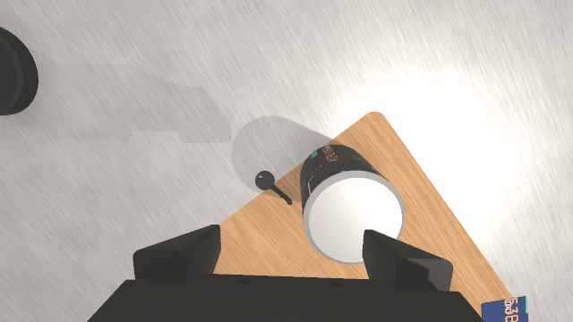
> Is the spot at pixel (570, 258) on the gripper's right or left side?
Right!
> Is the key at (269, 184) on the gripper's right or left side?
Left!
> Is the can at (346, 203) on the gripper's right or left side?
Right!
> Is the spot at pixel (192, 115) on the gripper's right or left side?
Left!
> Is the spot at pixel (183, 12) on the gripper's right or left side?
Left!
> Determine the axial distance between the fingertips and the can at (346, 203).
Around 1.8 inches forward.
